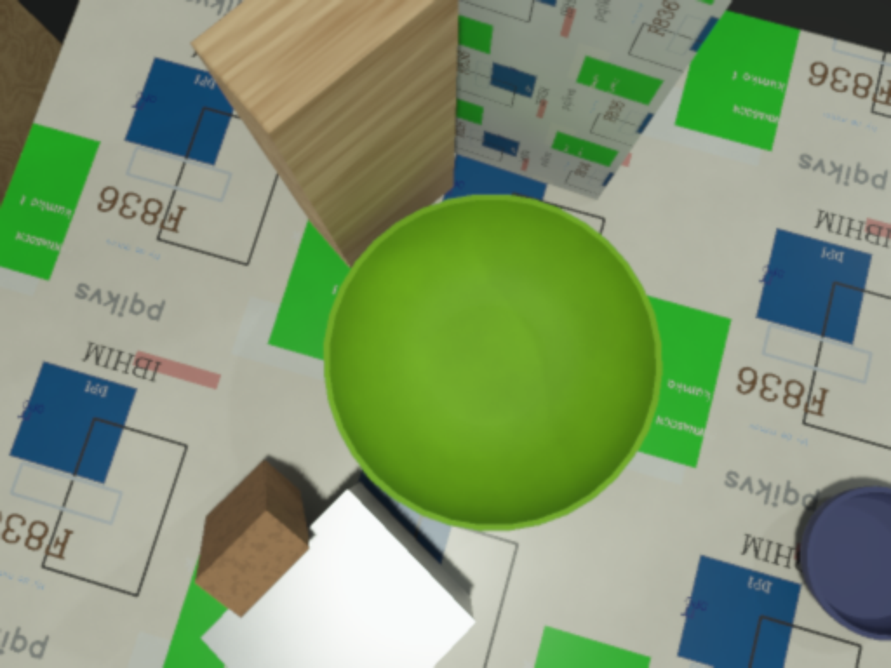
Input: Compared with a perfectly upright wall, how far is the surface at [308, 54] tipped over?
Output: 90 degrees
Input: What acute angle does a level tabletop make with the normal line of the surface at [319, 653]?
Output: 90 degrees
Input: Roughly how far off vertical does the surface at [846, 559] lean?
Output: 90 degrees
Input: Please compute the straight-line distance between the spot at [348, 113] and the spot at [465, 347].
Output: 17.8 cm
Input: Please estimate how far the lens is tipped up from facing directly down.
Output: 7 degrees
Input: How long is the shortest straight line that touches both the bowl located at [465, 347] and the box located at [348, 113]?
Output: 0.7 cm
